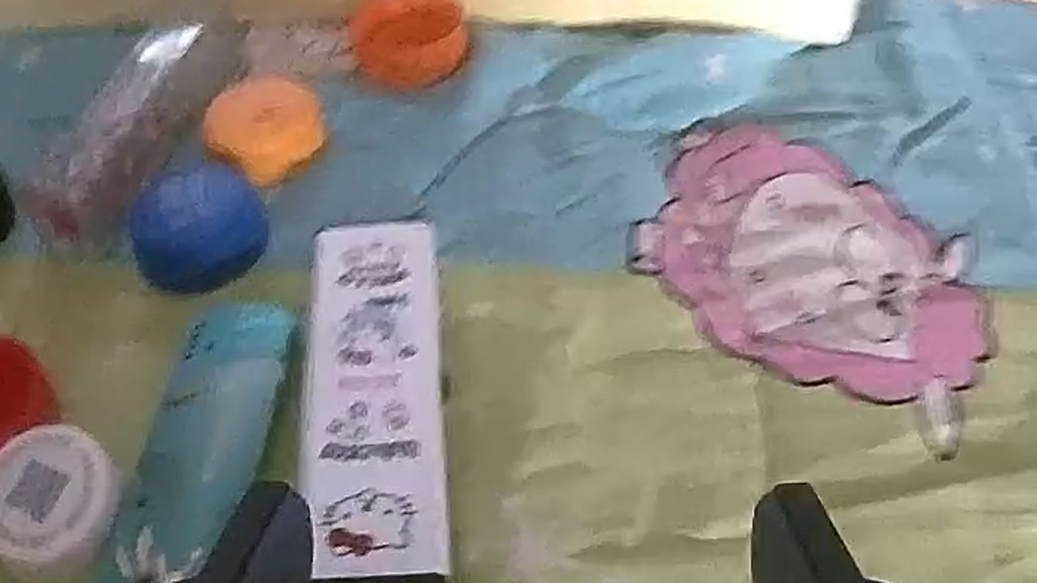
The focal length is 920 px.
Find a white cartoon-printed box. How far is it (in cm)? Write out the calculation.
Pixel: (379, 419)
Edge pixels: (301, 418), (443, 412)
Size in pixels = √((443 − 301)² + (418 − 412)²) = 142 px
True size ≈ 2.5 cm
Depth = focal length × true size ÷ size in pixels = 920 × 2.5 ÷ 142 = 16.2 cm
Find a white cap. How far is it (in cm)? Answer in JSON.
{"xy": [43, 501], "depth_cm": 14.1}
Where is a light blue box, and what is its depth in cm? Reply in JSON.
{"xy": [200, 449], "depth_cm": 15.2}
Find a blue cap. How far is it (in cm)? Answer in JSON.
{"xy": [200, 225], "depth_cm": 18.3}
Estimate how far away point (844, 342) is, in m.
0.180
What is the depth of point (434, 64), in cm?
22.8
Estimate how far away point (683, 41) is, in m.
0.239
